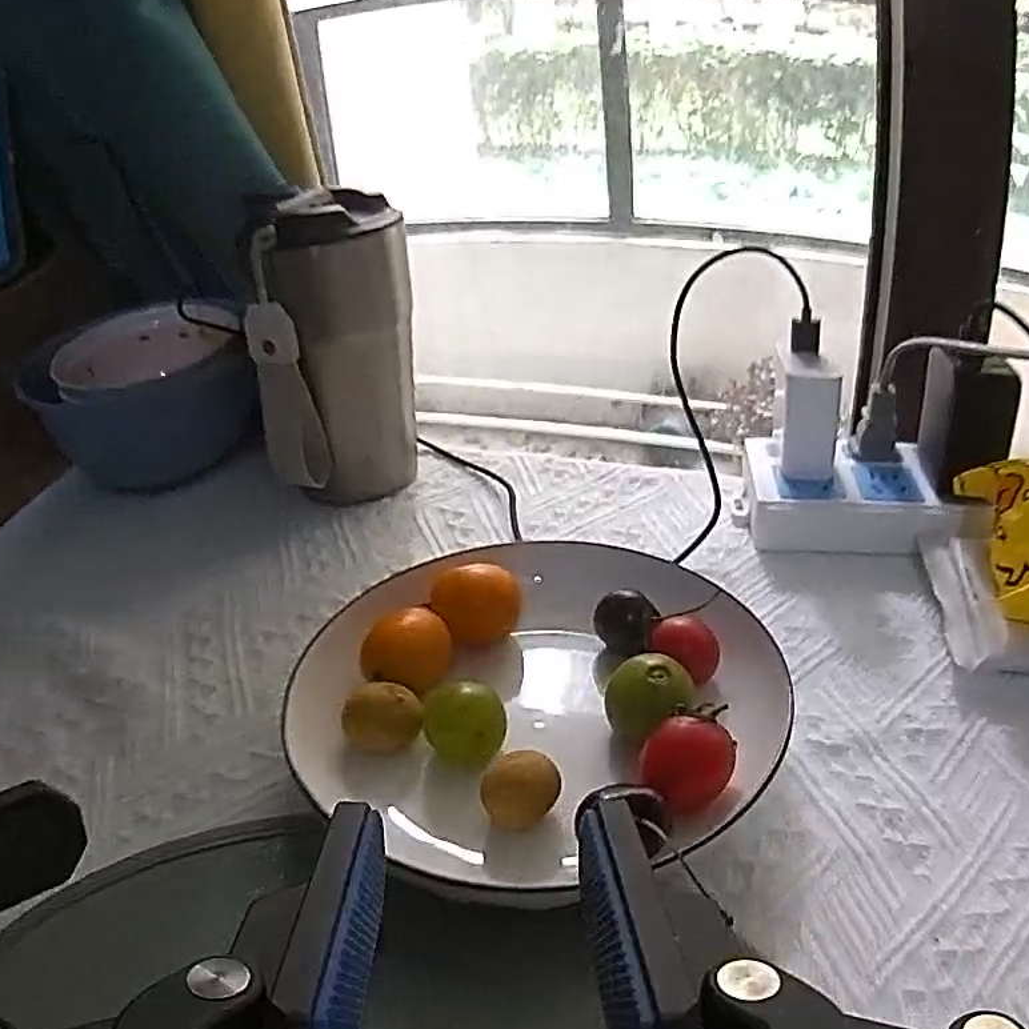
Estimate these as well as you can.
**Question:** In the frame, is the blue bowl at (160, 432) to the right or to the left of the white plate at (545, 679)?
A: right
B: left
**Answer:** B: left

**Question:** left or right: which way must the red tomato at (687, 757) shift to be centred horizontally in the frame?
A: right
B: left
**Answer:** B: left

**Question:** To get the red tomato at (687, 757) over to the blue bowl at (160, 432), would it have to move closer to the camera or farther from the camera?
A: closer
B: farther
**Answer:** B: farther

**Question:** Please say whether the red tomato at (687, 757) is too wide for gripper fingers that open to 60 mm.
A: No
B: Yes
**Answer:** A: No

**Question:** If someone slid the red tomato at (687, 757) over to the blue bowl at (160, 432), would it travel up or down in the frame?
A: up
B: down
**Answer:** A: up

